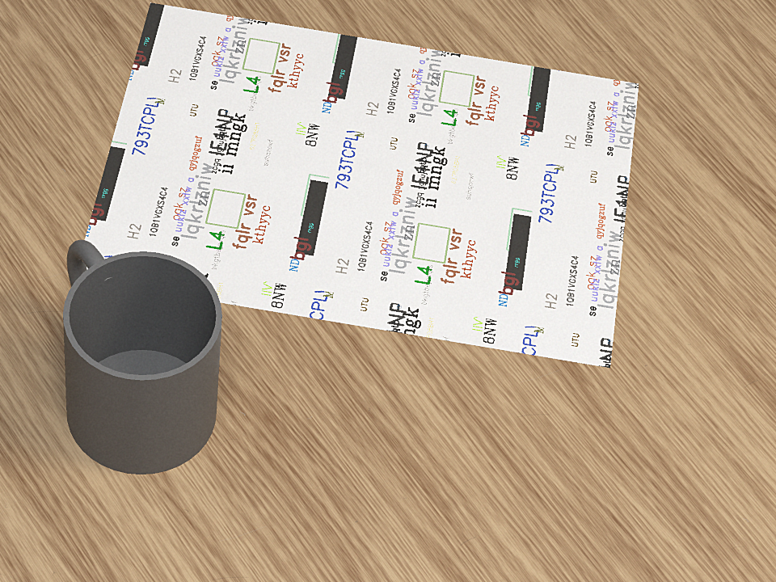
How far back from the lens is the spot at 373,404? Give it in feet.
4.1
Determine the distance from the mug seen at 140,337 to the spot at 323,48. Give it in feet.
0.8
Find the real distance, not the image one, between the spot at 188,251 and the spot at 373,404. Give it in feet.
0.5
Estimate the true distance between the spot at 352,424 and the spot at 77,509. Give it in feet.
0.5
